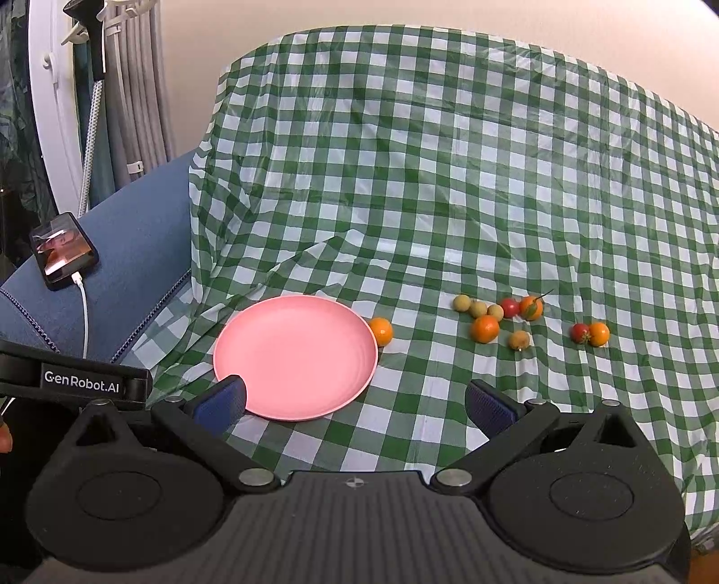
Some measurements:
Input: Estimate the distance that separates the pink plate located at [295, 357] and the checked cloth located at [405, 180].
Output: 39.5cm
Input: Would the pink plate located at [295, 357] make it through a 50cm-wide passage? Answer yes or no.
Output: Yes
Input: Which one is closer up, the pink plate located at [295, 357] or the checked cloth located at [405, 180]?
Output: The pink plate
